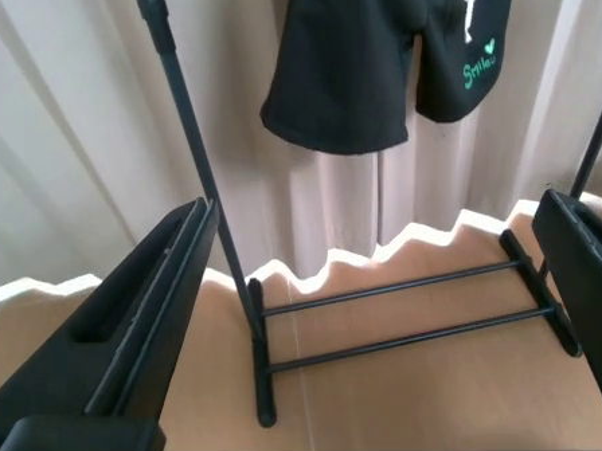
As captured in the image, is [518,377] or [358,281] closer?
[518,377]

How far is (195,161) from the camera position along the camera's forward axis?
0.742 metres

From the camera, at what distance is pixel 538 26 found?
2.965 ft

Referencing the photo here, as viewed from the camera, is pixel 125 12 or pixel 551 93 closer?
pixel 125 12

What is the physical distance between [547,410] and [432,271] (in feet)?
1.487

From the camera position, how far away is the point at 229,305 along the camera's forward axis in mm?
1253

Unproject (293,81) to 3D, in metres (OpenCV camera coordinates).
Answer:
(-0.007, -0.169, 0.519)

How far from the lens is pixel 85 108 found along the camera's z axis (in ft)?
3.040

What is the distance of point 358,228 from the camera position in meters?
1.220

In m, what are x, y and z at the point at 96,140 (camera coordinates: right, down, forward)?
(-0.431, -0.181, 0.980)

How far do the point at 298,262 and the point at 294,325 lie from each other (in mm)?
175

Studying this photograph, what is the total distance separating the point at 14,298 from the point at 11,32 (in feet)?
2.748

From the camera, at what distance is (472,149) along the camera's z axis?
3.765 ft

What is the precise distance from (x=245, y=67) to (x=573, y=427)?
1032mm

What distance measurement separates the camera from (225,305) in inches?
49.43

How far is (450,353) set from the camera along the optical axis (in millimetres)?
1057

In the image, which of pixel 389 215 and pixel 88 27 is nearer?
pixel 88 27

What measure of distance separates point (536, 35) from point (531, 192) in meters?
0.559

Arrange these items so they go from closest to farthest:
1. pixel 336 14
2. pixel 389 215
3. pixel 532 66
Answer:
pixel 336 14 < pixel 532 66 < pixel 389 215

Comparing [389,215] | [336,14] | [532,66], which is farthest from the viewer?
[389,215]

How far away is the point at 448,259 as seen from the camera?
4.140 feet

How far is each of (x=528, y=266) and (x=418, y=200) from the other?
358mm

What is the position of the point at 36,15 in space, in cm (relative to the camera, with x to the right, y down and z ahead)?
(-45.3, -36.4, 80.7)
